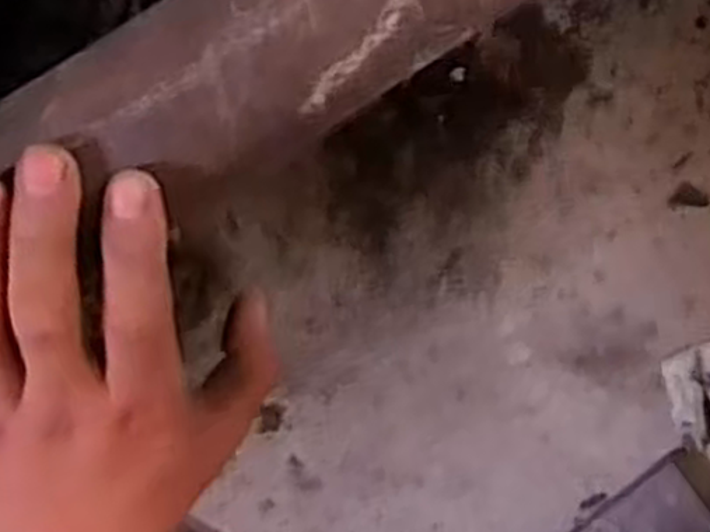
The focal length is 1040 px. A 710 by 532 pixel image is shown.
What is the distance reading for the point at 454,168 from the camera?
2.382 ft

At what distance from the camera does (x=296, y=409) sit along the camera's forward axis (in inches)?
29.94

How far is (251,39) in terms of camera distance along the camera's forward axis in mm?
332

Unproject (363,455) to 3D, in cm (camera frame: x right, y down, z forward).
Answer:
(1.1, 13.0, 74.9)

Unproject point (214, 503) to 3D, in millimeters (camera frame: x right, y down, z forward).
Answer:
(-86, 159, 765)

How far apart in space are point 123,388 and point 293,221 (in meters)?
0.401

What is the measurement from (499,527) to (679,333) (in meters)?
0.179

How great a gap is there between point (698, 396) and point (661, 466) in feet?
0.170

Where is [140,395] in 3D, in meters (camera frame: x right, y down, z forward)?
(-0.066, 0.042, 0.377)

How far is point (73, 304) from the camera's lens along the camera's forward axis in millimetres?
350

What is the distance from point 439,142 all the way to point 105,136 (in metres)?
0.411

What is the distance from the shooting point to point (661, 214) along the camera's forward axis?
685 mm

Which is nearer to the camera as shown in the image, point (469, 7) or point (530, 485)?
point (469, 7)

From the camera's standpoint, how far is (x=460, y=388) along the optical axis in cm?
72.5

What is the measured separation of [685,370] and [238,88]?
0.435m

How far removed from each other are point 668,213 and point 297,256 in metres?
0.263

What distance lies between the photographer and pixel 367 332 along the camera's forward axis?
2.458 feet

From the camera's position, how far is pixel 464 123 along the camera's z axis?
0.725 metres

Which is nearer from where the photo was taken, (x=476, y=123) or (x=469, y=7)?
(x=469, y=7)

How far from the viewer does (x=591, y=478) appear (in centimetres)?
69.0

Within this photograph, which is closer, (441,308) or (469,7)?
(469,7)
